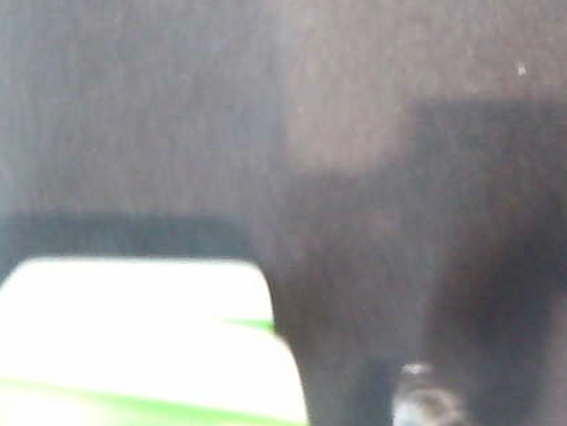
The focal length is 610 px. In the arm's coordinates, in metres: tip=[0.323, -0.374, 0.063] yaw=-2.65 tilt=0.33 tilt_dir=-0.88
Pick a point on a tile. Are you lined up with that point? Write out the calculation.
Tile: at (119, 378)
Where the gripper would land: (181, 331)
Offset right in the image ≈ -0.003 m
Offset up in the image ≈ 0.014 m (measured in the arm's xy plane; from this camera angle, the point appears below the landing spot)
Image right, in the arm's axes = (cos(yaw), sin(yaw)) = (cos(-2.65), sin(-2.65)) = (-0.882, -0.472)
Image up, in the arm's axes = (-sin(yaw), cos(yaw)) = (0.472, -0.882)
Move = offset right × image right + offset up × image up = -0.003 × (-0.882, -0.472) + 0.014 × (0.472, -0.882) = (0.009, -0.011) m
New position = tip + move = (0.323, -0.374) + (0.009, -0.011) = (0.332, -0.385) m
Length of the move = √(0.009² + (-0.011)²) = 0.014 m
Lined up (within 0.02 m)? 0.014 < 0.02, so yes
